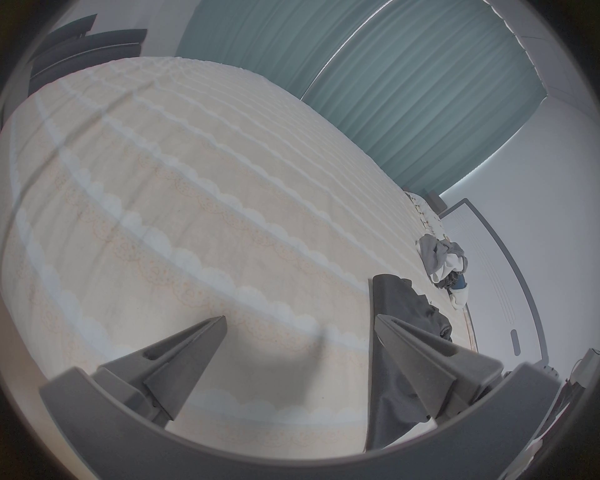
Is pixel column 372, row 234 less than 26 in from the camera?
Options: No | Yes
Yes
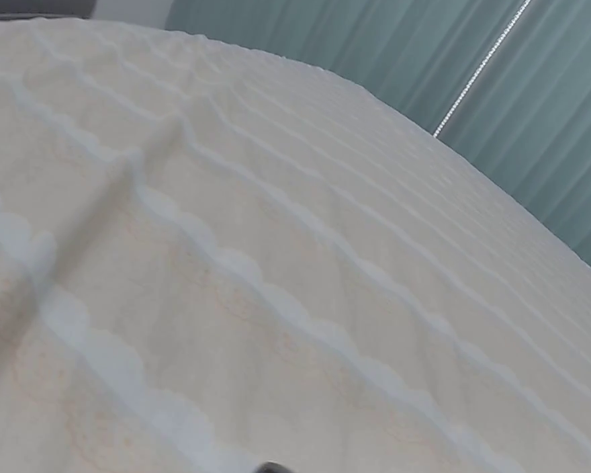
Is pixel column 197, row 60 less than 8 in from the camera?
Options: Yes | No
No
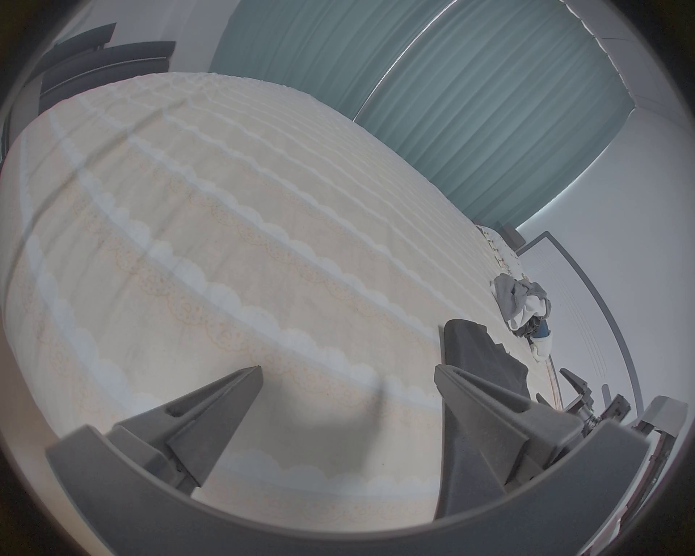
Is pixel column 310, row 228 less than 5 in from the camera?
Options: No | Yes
No
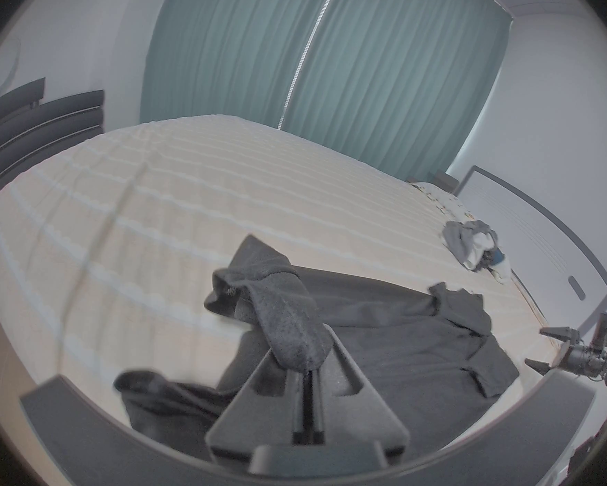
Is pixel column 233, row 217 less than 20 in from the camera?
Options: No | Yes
Yes
